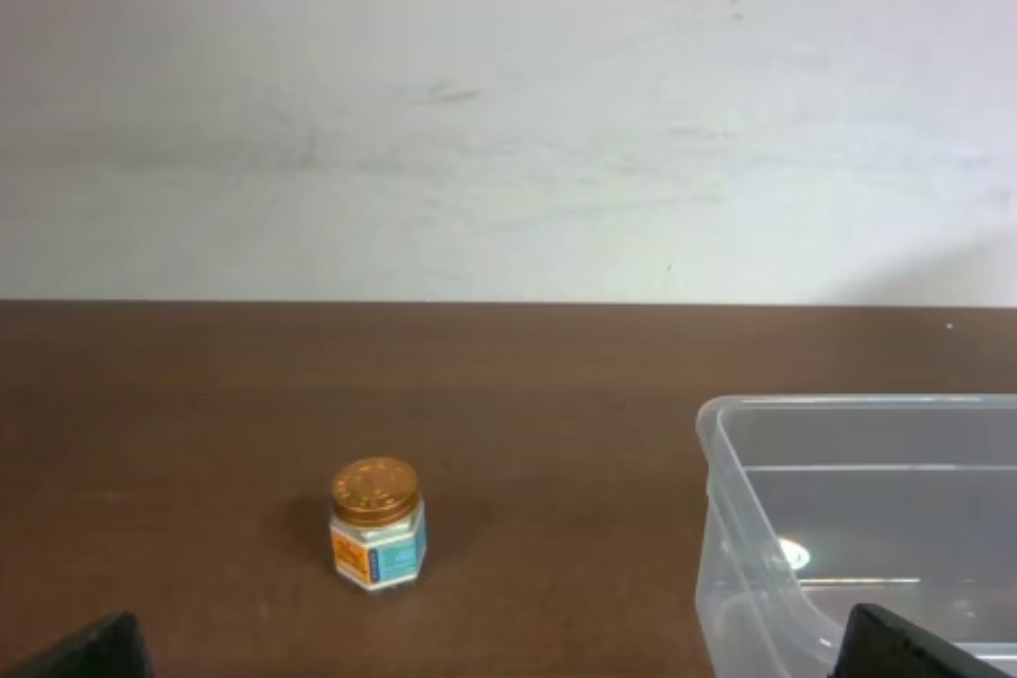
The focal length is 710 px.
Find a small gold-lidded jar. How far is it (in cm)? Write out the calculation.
Position in the image: (379, 506)
Edges: (378, 458), (378, 589)
Size in the image = 589 - 458 = 131 px
True size ≈ 6.1 cm
Depth = focal length × true size / size in the image = 710 × 6.1 / 131 = 33.1 cm
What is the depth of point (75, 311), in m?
0.613
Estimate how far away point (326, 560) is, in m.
0.353
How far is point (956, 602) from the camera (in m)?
0.323
